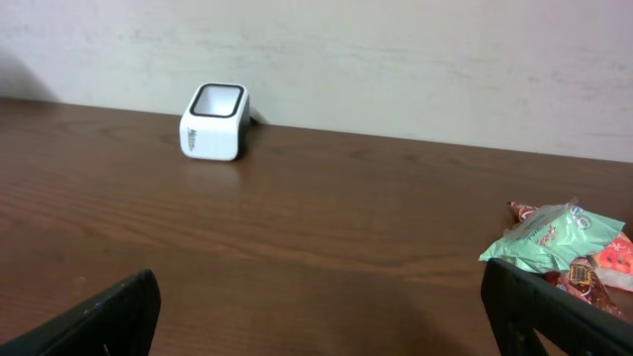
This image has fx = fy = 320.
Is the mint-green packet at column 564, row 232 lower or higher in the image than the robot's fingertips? Higher.
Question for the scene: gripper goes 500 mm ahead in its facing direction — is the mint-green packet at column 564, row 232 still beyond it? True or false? False.
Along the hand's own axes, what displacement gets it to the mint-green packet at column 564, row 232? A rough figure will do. 250 mm to the right, then 113 mm down, then 197 mm forward.
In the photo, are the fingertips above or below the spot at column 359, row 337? Above.
